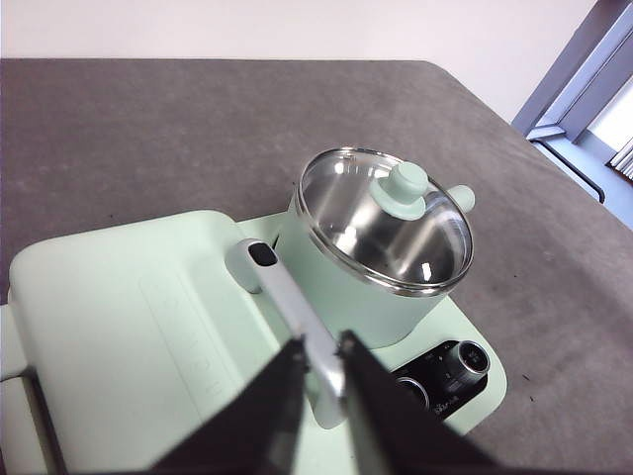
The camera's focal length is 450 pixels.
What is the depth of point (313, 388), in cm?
28.7
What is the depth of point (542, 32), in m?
1.22
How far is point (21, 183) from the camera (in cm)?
44.0
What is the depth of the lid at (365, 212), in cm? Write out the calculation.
Real span ≈ 15.2 cm
Edge pixels: (299, 184), (471, 257)
Apparent span = √((471 - 299)² + (257 - 184)²) = 187 px
Depth = focal length · real span / apparent span = 450 · 15.2 / 187 = 36.6 cm
